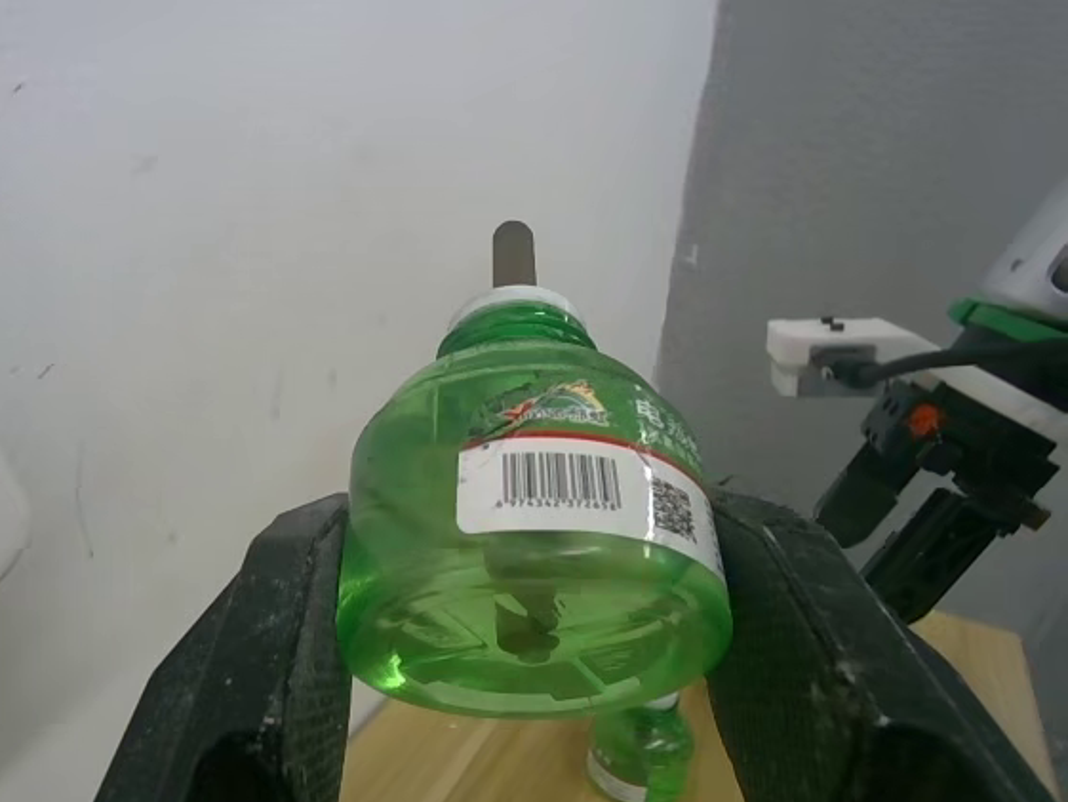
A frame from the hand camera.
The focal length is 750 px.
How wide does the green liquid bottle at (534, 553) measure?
3.9 cm
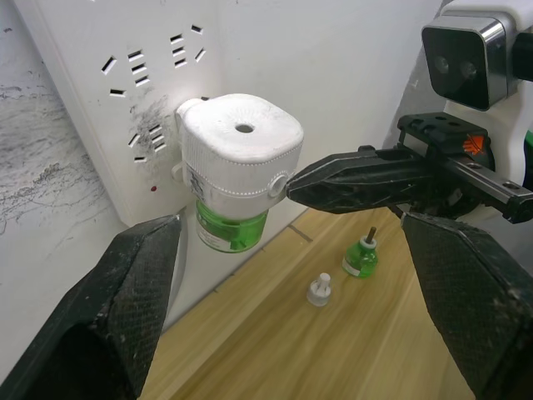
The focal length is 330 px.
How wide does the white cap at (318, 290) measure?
2.5 cm
